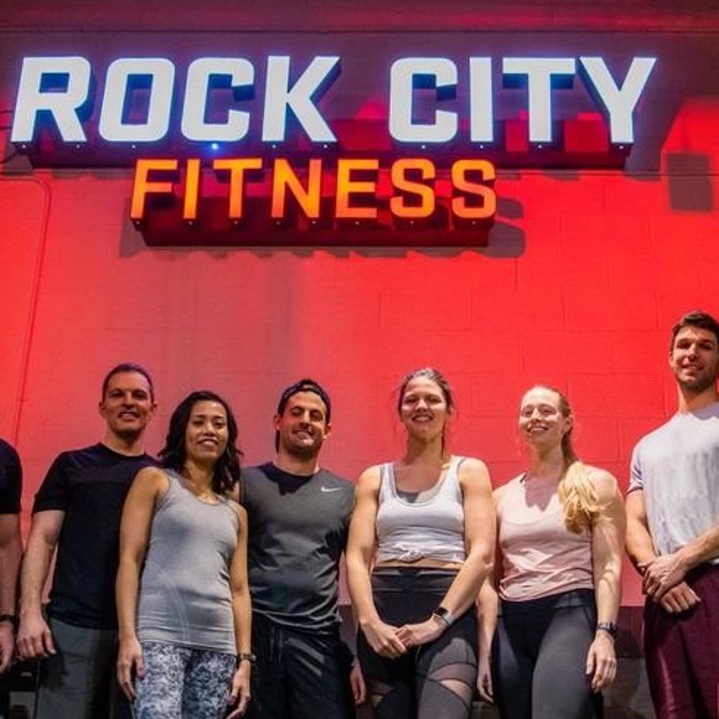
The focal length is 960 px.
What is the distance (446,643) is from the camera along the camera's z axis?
281cm

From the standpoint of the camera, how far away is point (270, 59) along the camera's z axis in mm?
5248

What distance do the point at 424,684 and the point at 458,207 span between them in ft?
8.71

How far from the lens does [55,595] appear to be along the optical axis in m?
3.06

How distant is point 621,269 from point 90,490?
9.56ft

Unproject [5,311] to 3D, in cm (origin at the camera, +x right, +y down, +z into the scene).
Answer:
(-178, -24, 478)

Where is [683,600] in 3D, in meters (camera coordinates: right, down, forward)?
(0.99, 0.74, 2.96)

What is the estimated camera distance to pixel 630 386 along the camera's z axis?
4628 mm

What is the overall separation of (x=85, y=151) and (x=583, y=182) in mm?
2654

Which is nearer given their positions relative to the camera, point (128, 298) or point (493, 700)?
point (493, 700)

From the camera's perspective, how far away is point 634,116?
5.24 meters

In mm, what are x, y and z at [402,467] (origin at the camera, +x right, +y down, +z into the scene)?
(145, 362, 3231)

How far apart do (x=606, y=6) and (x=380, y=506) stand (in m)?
3.75

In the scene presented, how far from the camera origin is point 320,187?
4881mm

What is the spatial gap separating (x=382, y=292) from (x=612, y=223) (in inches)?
49.4

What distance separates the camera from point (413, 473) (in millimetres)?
3184

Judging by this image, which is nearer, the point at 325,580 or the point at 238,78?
the point at 325,580

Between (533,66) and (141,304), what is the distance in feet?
8.01

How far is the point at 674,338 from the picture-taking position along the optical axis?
341cm

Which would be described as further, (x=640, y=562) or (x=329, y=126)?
(x=329, y=126)

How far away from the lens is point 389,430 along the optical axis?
4558mm
